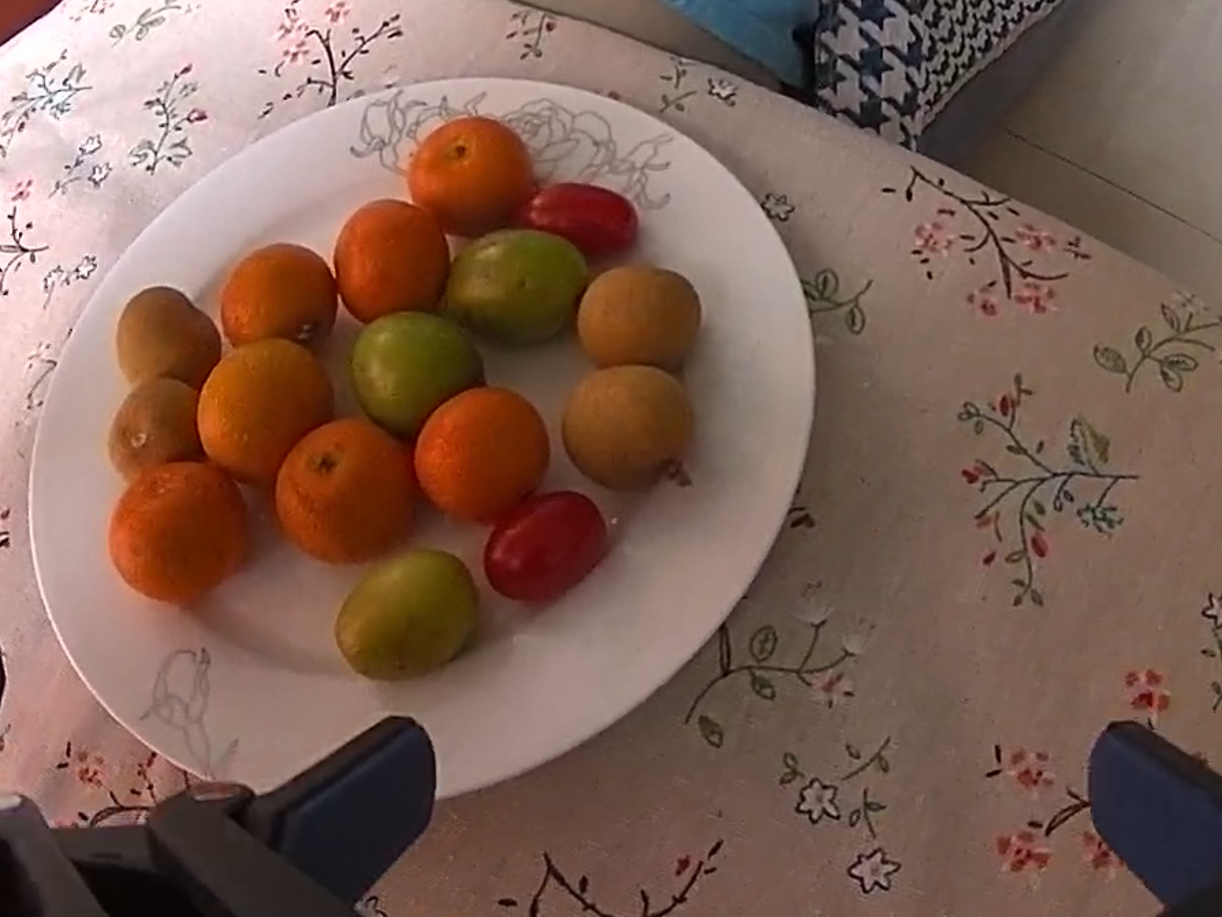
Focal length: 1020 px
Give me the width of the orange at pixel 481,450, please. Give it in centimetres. 2.9
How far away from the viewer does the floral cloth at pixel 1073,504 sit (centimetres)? 23.4
